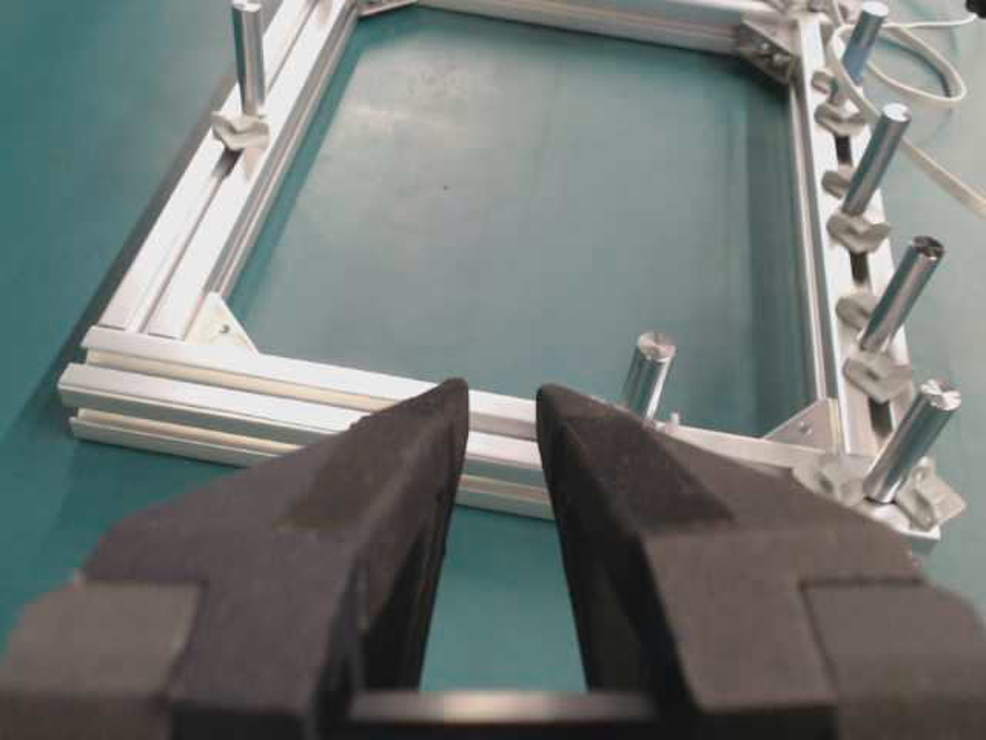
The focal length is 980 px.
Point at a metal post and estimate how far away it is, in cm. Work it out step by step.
Pixel: (935, 401)
Edge pixels: (895, 431), (925, 453)
Size in the image = sqrt((925 - 895)**2 + (453 - 431)**2) = 37 px
Real size ~ 1.1 cm
Distance from the camera = focal length * real size / size in the image = 980 * 1.1 / 37 = 29.1 cm
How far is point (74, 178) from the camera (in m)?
0.46
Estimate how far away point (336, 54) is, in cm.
52.3
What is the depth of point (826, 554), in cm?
7.6
